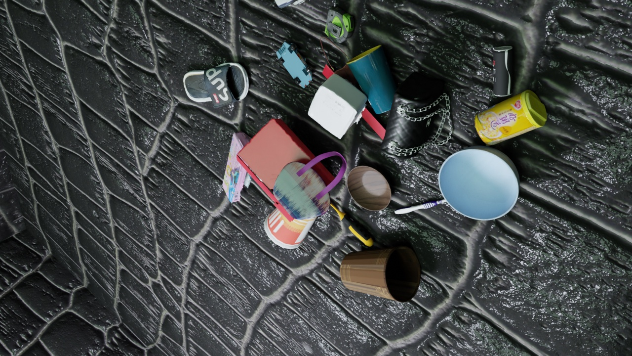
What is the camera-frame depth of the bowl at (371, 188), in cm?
107.8
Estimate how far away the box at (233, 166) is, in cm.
134.3
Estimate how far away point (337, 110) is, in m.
0.908
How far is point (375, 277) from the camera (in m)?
1.071
